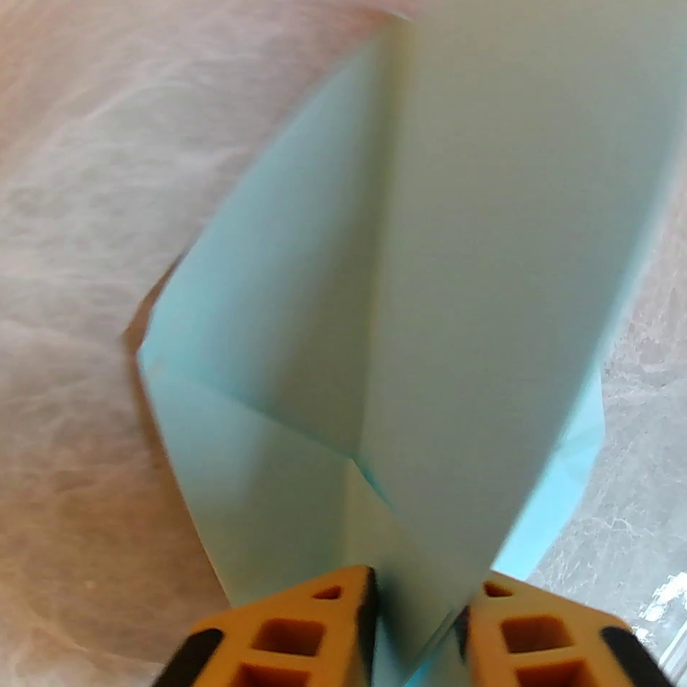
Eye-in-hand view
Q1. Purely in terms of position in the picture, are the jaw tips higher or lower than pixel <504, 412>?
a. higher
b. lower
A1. b.

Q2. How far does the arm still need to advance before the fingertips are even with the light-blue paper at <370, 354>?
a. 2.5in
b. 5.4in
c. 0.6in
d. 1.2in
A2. d.

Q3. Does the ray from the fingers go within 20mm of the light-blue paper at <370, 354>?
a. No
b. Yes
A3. a.

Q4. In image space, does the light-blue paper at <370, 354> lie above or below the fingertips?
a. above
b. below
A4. a.

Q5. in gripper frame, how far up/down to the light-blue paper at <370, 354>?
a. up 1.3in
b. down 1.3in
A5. a.

